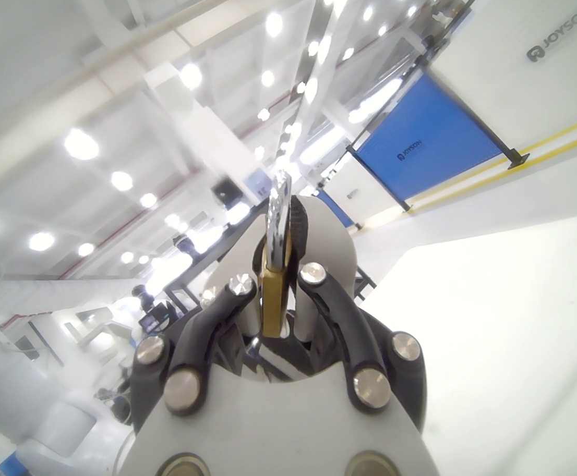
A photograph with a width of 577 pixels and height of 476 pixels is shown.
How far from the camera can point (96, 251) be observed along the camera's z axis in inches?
177.78

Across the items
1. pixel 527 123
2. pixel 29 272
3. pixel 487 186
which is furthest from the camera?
pixel 29 272

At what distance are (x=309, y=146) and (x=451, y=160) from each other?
378.4 cm

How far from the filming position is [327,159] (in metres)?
5.621

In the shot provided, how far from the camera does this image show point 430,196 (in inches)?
109.83

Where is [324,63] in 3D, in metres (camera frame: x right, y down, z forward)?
(0.641, -3.145, 4.234)

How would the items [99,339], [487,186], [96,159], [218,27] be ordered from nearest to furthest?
[487,186]
[218,27]
[96,159]
[99,339]

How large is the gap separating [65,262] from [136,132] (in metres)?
2.825

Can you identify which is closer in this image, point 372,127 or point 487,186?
point 487,186

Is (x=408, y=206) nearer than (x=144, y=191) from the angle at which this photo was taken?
Yes

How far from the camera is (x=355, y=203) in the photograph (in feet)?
11.850

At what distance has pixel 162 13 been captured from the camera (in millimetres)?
2303

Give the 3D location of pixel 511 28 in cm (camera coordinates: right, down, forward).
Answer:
(138.9, -129.0, 134.9)

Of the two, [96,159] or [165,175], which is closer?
[96,159]

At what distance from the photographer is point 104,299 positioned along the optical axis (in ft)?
17.022

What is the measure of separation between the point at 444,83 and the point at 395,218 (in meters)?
1.747

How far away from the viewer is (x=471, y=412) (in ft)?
0.818

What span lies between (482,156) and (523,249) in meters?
2.350

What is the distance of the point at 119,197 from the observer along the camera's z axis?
3.870 meters

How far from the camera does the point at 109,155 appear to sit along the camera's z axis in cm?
311.1

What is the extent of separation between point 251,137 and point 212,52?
2096 millimetres

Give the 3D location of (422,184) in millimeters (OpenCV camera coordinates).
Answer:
(1557, -619, 2875)

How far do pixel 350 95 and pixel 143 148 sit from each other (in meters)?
4.495
